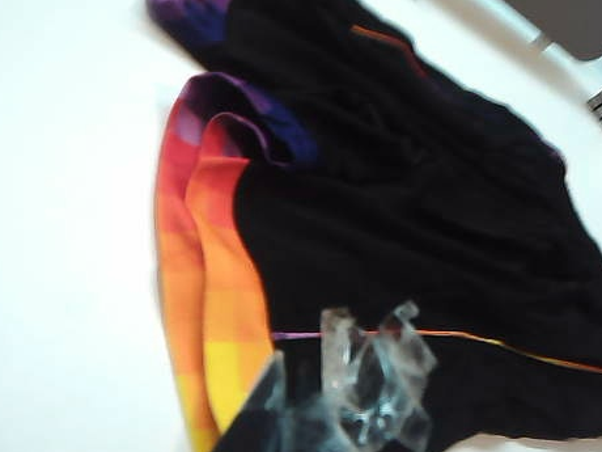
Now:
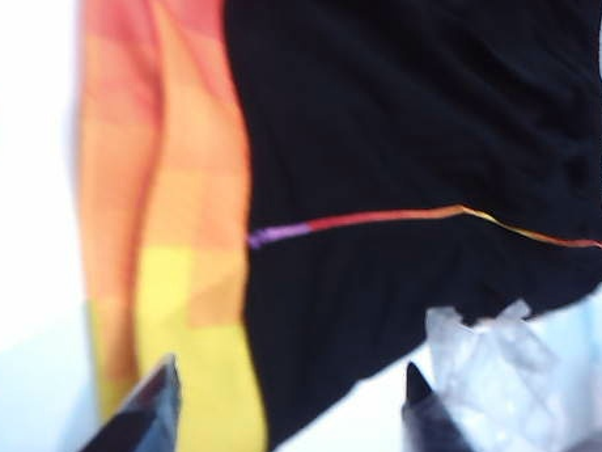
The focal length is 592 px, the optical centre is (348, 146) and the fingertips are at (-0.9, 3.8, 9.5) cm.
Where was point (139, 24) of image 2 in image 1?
[186, 222]
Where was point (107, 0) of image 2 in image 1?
[168, 215]
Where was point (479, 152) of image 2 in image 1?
[466, 290]
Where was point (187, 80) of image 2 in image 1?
[216, 246]
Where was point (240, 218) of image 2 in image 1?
[265, 323]
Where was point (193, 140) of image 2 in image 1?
[224, 277]
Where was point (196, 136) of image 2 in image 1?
[226, 275]
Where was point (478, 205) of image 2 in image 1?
[483, 332]
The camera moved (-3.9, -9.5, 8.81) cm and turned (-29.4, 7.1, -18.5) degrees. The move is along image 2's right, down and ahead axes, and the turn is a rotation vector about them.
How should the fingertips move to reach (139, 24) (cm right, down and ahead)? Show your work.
In image 1: (186, 222)
Lens distortion: small
Corrected for the turn = (186, 222) rotated by (29.4, -7.1, 18.5) degrees = (119, -173)
Parallax in y = -173 - 24 = -197 px
Pixels from centre = -173 - 146 = -319 px
Depth = (focal length * move down - pixels from centre * move ahead) / parallax = (592 * (-9.5) - (-319) * 8.81) / (-197) = (-5624 - (-2810.39)) / (-197) = -2813.61 / (-197) = 14.3 cm
Right of the camera = (x - centre x) * depth / focal length = (139 - 348) * 14.3 / 592 = -5.0 cm
Down from the camera = (y - centre y) * depth / focal length = (24 - 146) * 14.3 / 592 = -2.9 cm
Offset = (right, down, depth) - fingertips = (-5.0, -2.9, 14.3) - (-0.9, 3.8, 9.5) = (-4.1, -6.7, 4.8) cm
If I closed now, would that point be between the fingertips? no
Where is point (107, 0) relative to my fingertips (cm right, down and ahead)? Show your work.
In image 1: (168, 215)
Lens distortion: small
Corrected for the turn = (168, 215) rotated by (29.4, -7.1, 18.5) degrees = (99, -190)
Parallax in y = -190 - 0 = -190 px
Pixels from centre = -190 - 146 = -336 px
Depth = (focal length * move down - pixels from centre * move ahead) / parallax = (592 * (-9.5) - (-336) * 8.81) / (-190) = (-5624 - (-2960.16)) / (-190) = -2663.84 / (-190) = 14.0 cm
Right of the camera = (x - centre x) * depth / focal length = (107 - 348) * 14.0 / 592 = -5.7 cm
Down from the camera = (y - centre y) * depth / focal length = (0 - 146) * 14.0 / 592 = -3.5 cm
Offset = (right, down, depth) - fingertips = (-5.7, -3.5, 14.0) - (-0.9, 3.8, 9.5) = (-4.8, -7.3, 4.5) cm
If I closed now, would that point be between the fingertips? no
